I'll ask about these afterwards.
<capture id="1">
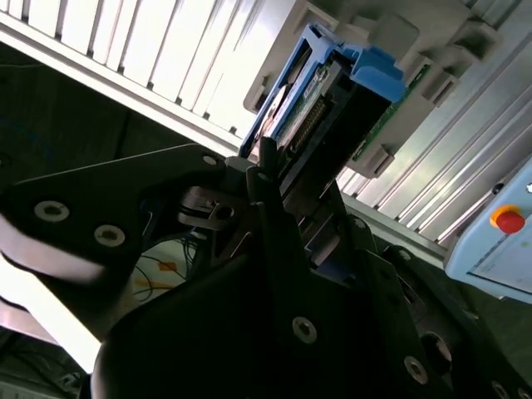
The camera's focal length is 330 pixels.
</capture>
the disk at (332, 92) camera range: 12cm.
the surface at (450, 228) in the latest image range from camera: 50cm.
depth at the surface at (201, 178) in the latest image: 11cm.
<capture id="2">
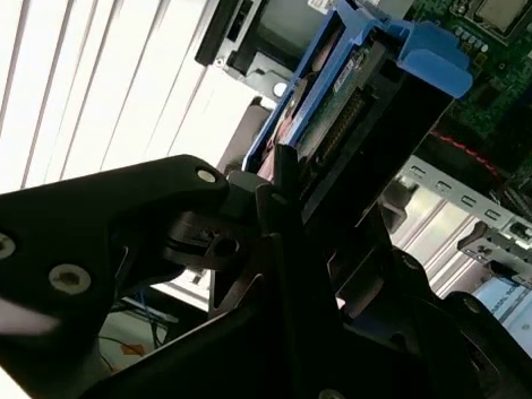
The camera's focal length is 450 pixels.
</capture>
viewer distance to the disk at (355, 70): 14cm.
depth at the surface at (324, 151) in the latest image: 14cm.
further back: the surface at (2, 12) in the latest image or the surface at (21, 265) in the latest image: The surface at (2, 12) in the latest image.
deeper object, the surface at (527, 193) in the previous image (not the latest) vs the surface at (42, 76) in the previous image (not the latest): The surface at (42, 76) in the previous image (not the latest).
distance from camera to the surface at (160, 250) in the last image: 11cm.
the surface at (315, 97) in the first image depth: 13cm.
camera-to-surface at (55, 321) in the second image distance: 7cm.
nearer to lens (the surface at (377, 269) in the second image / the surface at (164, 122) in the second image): The surface at (377, 269) in the second image.
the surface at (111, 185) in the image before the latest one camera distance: 8cm.
